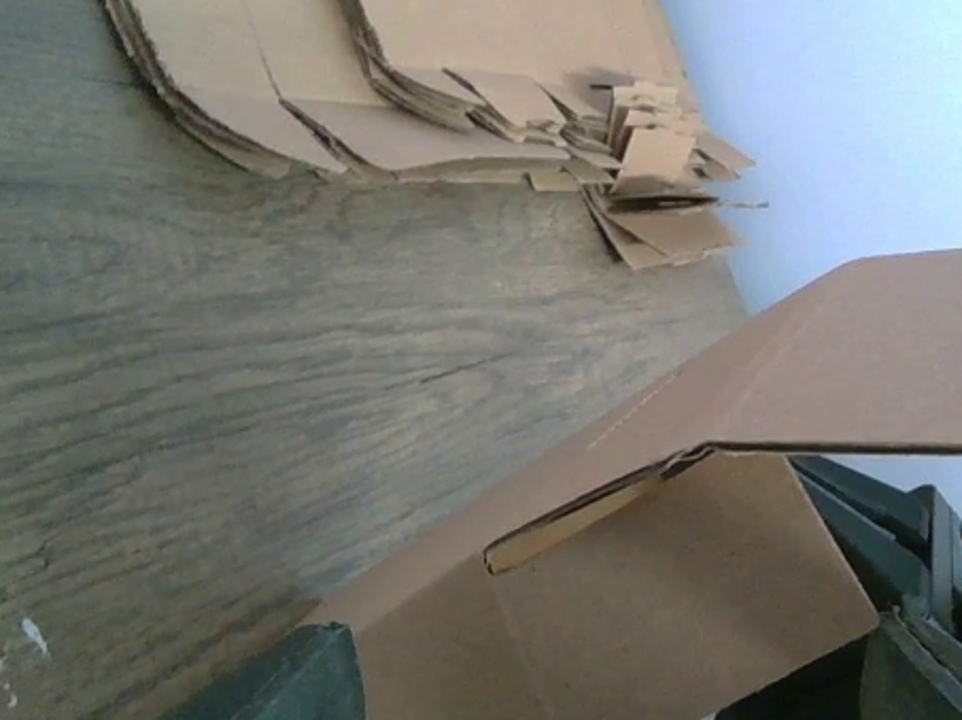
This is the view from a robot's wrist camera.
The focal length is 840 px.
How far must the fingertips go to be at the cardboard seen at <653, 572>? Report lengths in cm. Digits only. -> 3.5
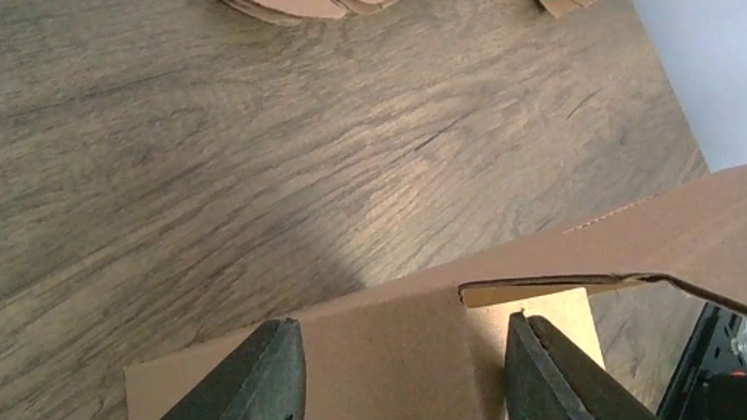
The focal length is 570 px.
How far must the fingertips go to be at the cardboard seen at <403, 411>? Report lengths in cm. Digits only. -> 1.8
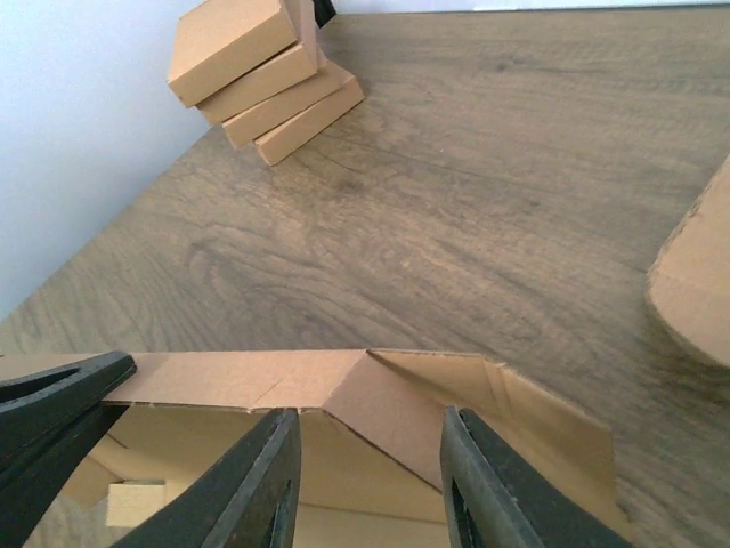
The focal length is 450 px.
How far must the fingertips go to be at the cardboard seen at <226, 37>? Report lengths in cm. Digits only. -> 44.6
